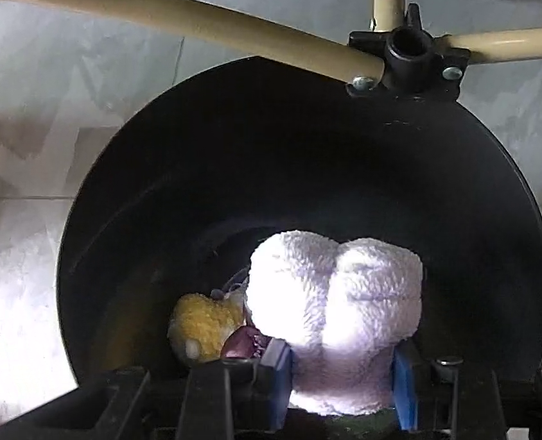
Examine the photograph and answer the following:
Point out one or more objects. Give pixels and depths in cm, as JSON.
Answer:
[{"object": "black joint", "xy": [411, 61], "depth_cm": 17.2}, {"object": "pale lilac fluffy cloth wad", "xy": [341, 308], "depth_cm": 13.1}, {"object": "round black bin", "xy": [495, 154], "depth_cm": 21.0}, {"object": "small maroon scrap", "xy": [244, 344], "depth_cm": 31.1}]

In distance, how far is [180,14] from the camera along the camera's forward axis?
158mm

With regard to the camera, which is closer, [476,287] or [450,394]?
[450,394]

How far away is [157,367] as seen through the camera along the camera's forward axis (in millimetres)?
302

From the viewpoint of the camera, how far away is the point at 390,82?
18.3 cm

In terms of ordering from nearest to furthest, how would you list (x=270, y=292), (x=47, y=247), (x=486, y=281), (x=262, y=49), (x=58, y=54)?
1. (x=270, y=292)
2. (x=262, y=49)
3. (x=486, y=281)
4. (x=47, y=247)
5. (x=58, y=54)

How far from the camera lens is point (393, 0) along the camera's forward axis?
0.19m

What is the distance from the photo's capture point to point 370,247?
5.66 inches

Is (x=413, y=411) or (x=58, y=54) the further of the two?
(x=58, y=54)

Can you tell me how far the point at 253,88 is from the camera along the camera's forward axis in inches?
9.58

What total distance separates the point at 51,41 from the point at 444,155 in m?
0.59

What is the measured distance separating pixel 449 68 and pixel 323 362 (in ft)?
0.41

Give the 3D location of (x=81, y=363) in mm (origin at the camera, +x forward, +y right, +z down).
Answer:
(186, -82, 59)

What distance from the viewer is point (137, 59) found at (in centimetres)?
58.5

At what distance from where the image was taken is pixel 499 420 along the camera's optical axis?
0.07 meters

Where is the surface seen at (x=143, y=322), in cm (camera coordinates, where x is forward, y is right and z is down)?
(28.9, -8.1, 6.3)

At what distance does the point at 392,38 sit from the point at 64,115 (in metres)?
0.50

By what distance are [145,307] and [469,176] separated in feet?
0.68
